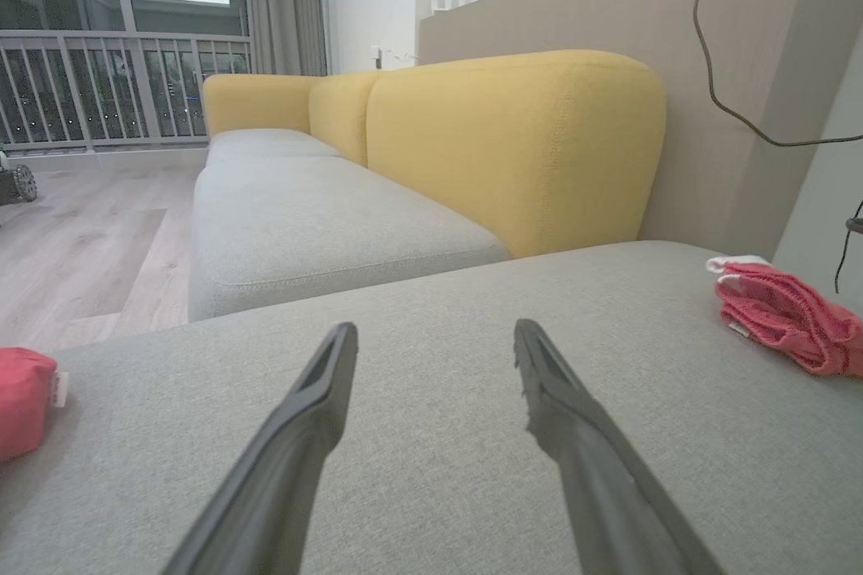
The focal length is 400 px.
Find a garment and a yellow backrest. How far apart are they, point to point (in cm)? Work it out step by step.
Garment: pixel (807, 326), depth ≈ 34.6 cm
Yellow backrest: pixel (515, 143), depth ≈ 78.6 cm
Gap in the image plane ≈ 37.7 cm
Depth gap = 78.6 − 34.6 = 44.0 cm
Total distance = √(gap in the image plane² + depth gap²) = √(37.7² + 44.0²) = 57.9 cm
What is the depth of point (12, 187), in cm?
211.9
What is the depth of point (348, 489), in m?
0.230
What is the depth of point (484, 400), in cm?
29.7
